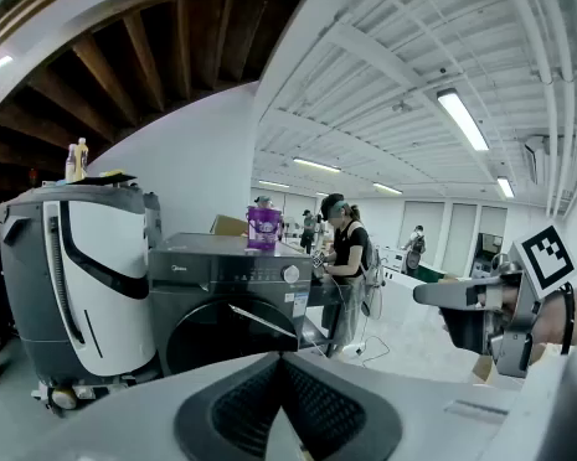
Prompt: How far is the spot at pixel 125,360 from the spot at pixel 246,311? Report lengths in cm. No need to be exact.
Response: 67 centimetres

Prompt: The dark washing machine near 235,301 is how far from the camera? Report lengths in cm. No need to be exact.
Response: 57 centimetres

Prompt: Please determine how far apart the dark washing machine near 235,301 and the spot near 262,224 are. Report lengths in cm. No need to be exact.
Response: 37 centimetres

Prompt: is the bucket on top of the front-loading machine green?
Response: no, the bucket on top of the machine is purple.

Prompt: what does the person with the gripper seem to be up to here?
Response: possibly a laundry task

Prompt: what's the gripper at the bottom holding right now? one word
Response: nothing

